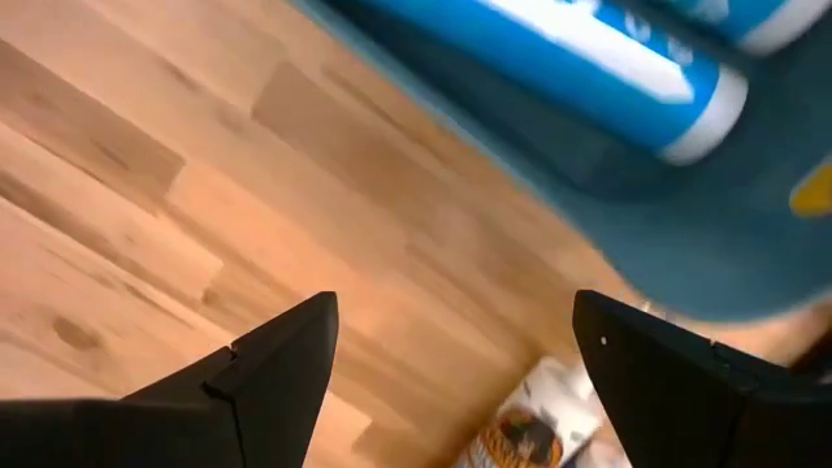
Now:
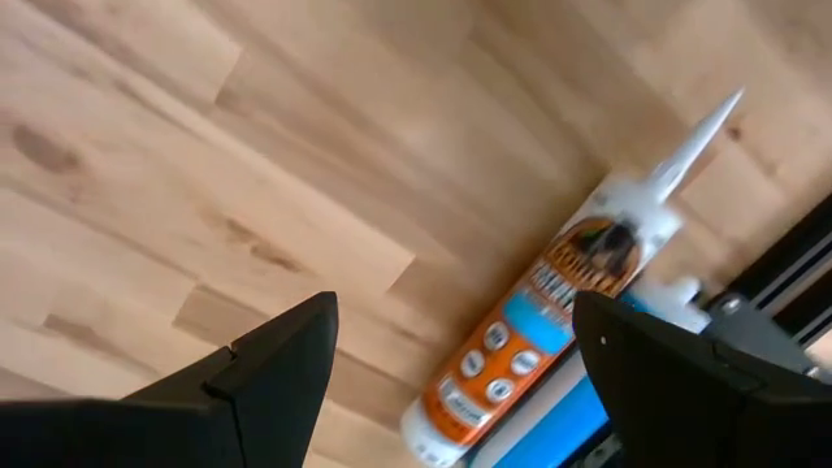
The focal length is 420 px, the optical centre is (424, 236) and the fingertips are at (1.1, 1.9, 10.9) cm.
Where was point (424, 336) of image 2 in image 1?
out of view
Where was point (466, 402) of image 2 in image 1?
out of view
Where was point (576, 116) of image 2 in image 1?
[509, 310]
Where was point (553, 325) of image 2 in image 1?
out of view
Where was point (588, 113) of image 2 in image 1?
[520, 306]
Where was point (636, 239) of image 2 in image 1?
[556, 434]
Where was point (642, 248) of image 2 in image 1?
[562, 443]
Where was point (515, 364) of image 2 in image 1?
out of view
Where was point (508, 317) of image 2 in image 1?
out of view
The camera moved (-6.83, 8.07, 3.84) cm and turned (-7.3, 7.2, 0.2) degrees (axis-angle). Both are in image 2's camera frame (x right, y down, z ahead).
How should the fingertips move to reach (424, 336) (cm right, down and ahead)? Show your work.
In image 1: out of view, so can't triangulate
Depth by eye: about 29.3 cm
Right of the camera = (x - centre x) * depth / focal length = (424 - 424) * 29.3 / 420 = 0.0 cm
Down from the camera = (y - centre y) * depth / focal length = (336 - 236) * 29.3 / 420 = 7.0 cm
Offset = (right, down, depth) - fingertips = (0.0, 7.0, 29.3) - (1.1, 1.9, 10.9) = (-1.1, 5.1, 18.4) cm
Would the fingertips close on that exact spot? no
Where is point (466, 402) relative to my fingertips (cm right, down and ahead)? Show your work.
In image 1: out of view, so can't triangulate
Depth by eye: about 26.2 cm
Right of the camera = (x - centre x) * depth / focal length = (466 - 424) * 26.2 / 420 = 2.6 cm
Down from the camera = (y - centre y) * depth / focal length = (402 - 236) * 26.2 / 420 = 10.4 cm
Offset = (right, down, depth) - fingertips = (2.6, 10.4, 26.2) - (1.1, 1.9, 10.9) = (1.5, 8.5, 15.3) cm
Would the fingertips close on that exact spot? no
